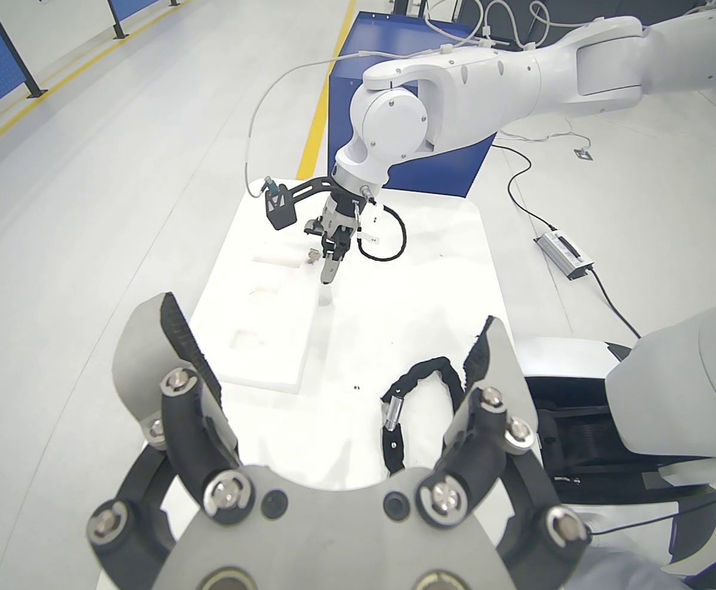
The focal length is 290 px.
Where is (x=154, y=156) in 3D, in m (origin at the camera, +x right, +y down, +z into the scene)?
(-1.297, -0.890, 1.721)

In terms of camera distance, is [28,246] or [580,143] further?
[580,143]

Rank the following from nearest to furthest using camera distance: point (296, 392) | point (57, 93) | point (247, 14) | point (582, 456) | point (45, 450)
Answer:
point (296, 392) < point (582, 456) < point (45, 450) < point (57, 93) < point (247, 14)

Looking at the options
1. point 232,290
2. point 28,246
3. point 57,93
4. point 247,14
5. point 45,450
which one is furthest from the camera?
point 247,14

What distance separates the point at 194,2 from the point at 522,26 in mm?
4423

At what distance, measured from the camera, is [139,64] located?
2.508 meters

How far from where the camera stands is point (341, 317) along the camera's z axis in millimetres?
539

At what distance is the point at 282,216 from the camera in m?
0.386

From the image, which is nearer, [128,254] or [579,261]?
[128,254]

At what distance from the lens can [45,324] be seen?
1043 millimetres

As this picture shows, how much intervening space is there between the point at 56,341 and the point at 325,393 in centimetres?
129.0

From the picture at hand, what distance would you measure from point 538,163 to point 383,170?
2.319 metres

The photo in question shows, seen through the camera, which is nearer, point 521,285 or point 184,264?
point 184,264

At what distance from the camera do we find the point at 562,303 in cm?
142.4

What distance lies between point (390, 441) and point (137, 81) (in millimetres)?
3451

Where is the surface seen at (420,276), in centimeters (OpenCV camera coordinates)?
(13.2, -3.9, 61.9)

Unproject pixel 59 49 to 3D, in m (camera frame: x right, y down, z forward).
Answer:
(-2.878, -2.401, 2.306)

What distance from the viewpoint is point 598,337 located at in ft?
4.372

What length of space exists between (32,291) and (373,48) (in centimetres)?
169.4

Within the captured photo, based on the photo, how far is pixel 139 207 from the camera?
1461mm

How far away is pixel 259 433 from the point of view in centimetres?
40.6

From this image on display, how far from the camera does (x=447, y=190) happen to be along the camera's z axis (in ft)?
2.712

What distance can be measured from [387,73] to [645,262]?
2.125 metres
